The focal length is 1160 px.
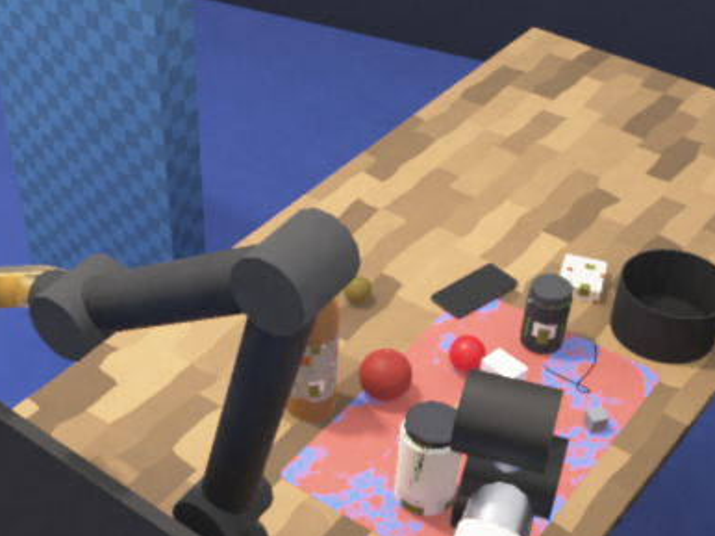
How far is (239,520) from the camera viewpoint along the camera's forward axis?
4.562ft

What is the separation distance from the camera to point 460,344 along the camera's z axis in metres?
1.764

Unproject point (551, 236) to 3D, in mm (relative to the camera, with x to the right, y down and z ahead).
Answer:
(338, -53, 2073)

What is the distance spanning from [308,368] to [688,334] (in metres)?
0.590

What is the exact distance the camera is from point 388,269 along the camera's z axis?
6.502 feet

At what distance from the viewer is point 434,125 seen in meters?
2.342

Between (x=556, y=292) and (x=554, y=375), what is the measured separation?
131 mm

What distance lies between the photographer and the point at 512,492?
113.0 cm

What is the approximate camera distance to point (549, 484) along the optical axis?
3.694 ft

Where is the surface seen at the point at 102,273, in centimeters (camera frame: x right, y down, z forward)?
(-28.7, 0.6, 129.9)

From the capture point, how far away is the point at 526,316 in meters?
1.804

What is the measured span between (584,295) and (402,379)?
401mm

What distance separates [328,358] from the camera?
1630 mm

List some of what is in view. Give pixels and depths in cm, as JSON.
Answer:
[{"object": "pot", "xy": [686, 295], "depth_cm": 193.5}, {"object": "ball", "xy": [465, 353], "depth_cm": 175.6}, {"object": "jar", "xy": [426, 459], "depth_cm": 149.0}]
